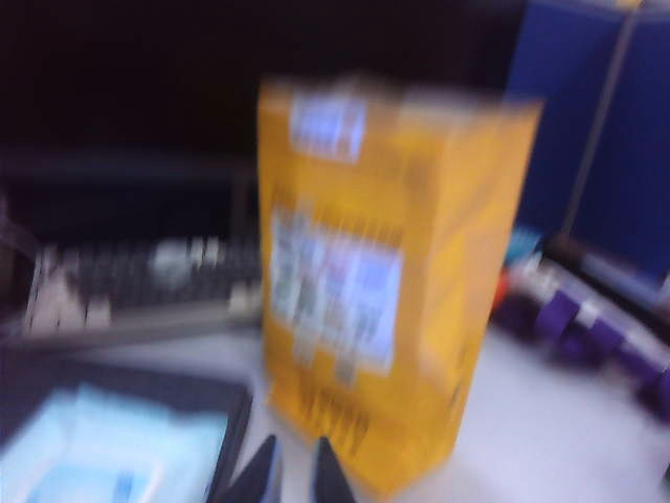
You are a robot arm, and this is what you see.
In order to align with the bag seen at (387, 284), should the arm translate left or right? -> I'm going with right.
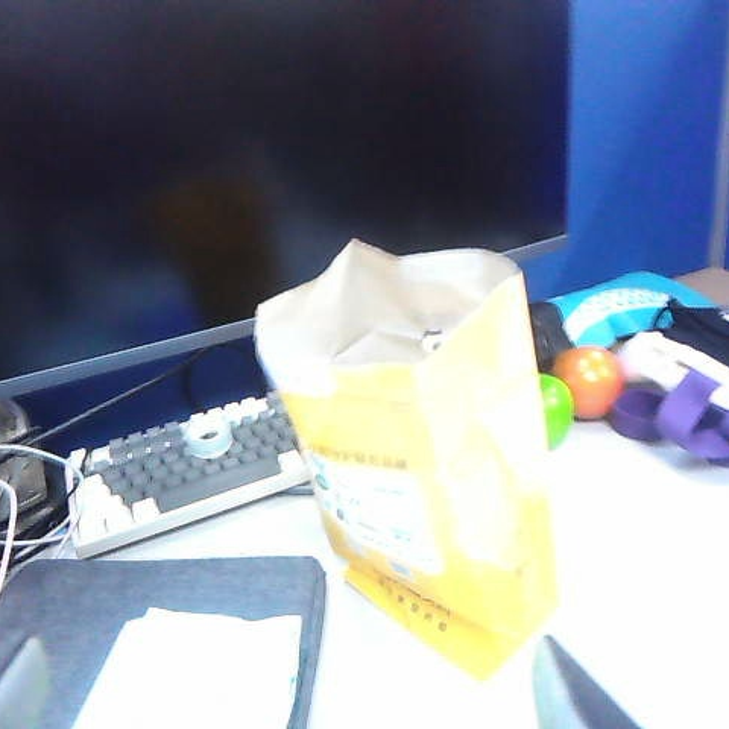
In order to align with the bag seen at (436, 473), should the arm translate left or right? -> I'm going with right.
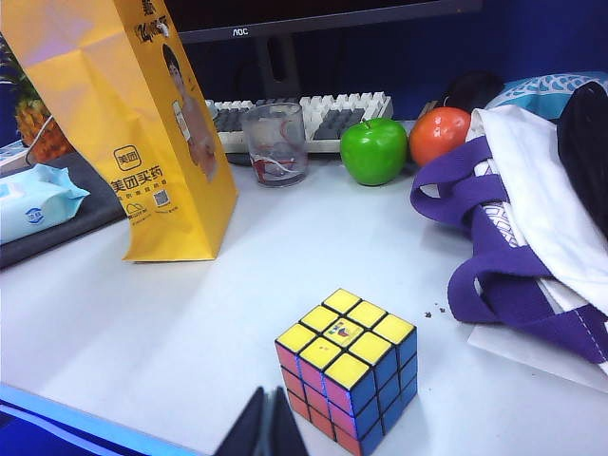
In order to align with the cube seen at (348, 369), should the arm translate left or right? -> I'm going with right.
